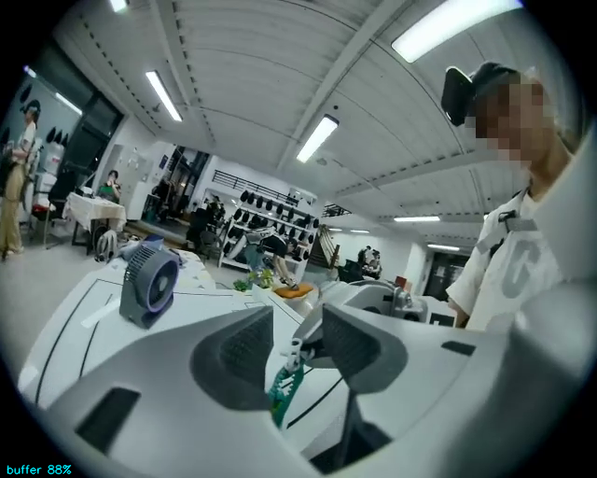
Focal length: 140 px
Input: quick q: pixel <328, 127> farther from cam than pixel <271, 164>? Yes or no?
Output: no
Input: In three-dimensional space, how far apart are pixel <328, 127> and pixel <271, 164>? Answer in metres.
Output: roughly 2.48 m
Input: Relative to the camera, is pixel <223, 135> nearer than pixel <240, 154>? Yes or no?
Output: yes
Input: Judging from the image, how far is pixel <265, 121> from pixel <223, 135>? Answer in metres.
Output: roughly 1.34 m
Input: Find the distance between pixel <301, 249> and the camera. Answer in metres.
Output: roughly 3.48 m
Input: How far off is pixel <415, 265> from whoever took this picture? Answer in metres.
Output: roughly 4.53 m
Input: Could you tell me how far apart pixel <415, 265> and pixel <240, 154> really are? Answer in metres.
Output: roughly 7.09 m
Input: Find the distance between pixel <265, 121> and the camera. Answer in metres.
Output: roughly 2.00 m
